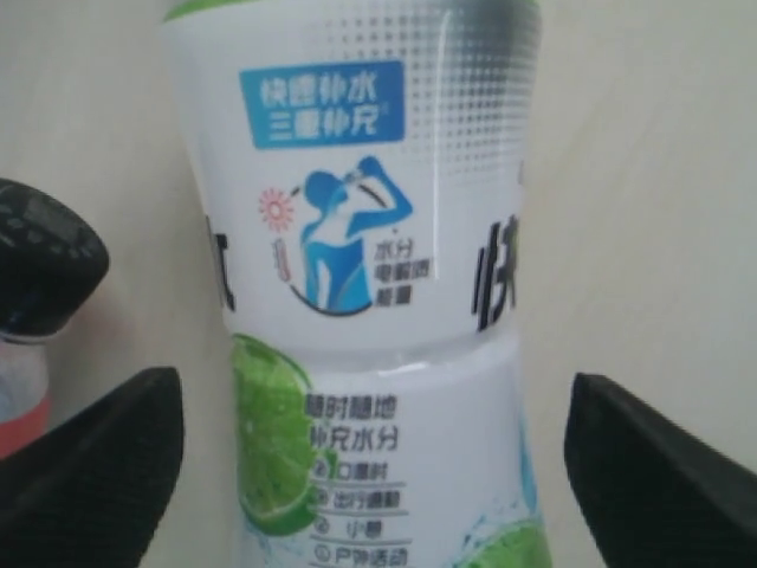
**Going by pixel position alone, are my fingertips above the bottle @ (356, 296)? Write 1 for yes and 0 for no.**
0

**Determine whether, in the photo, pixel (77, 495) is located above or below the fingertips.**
below

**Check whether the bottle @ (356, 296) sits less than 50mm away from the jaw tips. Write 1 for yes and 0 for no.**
1

